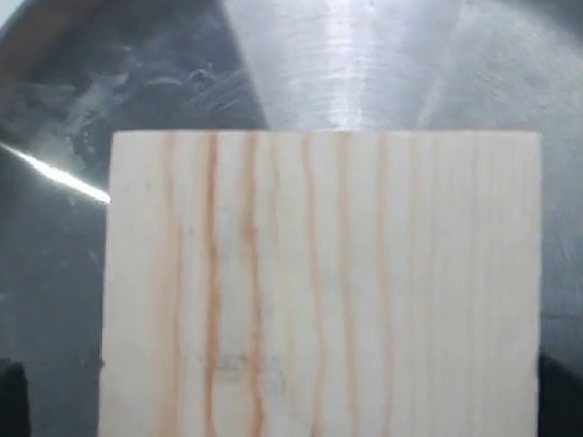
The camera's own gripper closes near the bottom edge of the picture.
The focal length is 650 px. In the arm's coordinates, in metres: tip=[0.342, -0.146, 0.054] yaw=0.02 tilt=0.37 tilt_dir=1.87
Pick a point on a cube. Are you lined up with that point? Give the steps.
Cube: pixel (326, 340)
Where the gripper would land: (279, 430)
Error right in the image ≈ 0.008 m
Error up in the image ≈ 0.017 m
Image right, in the arm's axes = (cos(yaw), sin(yaw)) = (cos(0.02), sin(0.02)) = (1.000, 0.020)
Image up, in the arm's axes = (-sin(yaw), cos(yaw)) = (-0.020, 1.000)
Move = error right × image right + error up × image up = 0.008 × (1.000, 0.020) + 0.017 × (-0.020, 1.000) = (0.008, 0.017) m
New position = tip + move = (0.342, -0.146) + (0.008, 0.017) = (0.350, -0.129) m
Length of the move = √(0.008² + 0.017²) = 0.019 m
Lined up (within 0.02 m)? 0.019 < 0.02, so yes
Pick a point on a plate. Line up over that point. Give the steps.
Plate: pixel (379, 47)
Where the gripper would land: (279, 430)
Error right in the image ≈ 0.022 m
Error up in the image ≈ 0.093 m
Image right, in the arm's axes = (cos(yaw), sin(yaw)) = (cos(0.02), sin(0.02)) = (1.000, 0.020)
Image up, in the arm's axes = (-sin(yaw), cos(yaw)) = (-0.020, 1.000)
Move = error right × image right + error up × image up = 0.022 × (1.000, 0.020) + 0.093 × (-0.020, 1.000) = (0.020, 0.093) m
New position = tip + move = (0.342, -0.146) + (0.020, 0.093) = (0.362, -0.053) m
Length of the move = √(0.020² + 0.093²) = 0.095 m
Already lined up (within 0.02 m)? 0.095 ≥ 0.02, so no
